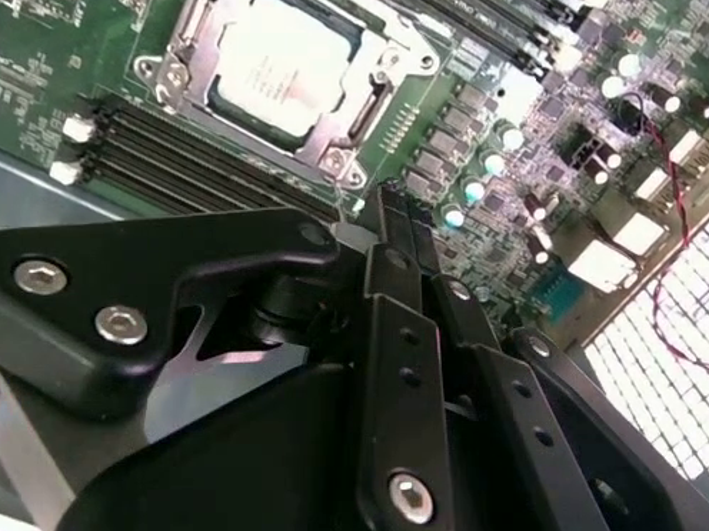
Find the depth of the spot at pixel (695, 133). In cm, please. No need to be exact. 22
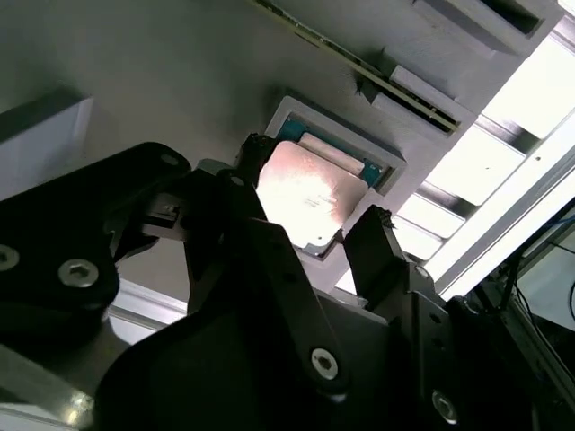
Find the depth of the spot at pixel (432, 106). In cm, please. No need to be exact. 12
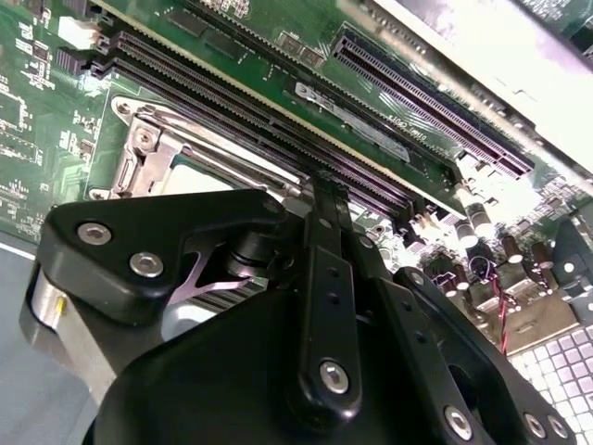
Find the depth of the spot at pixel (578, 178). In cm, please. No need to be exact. 15
